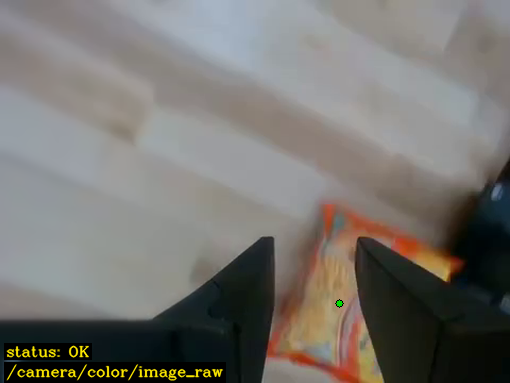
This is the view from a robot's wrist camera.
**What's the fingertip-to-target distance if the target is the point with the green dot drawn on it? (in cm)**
17.2cm.

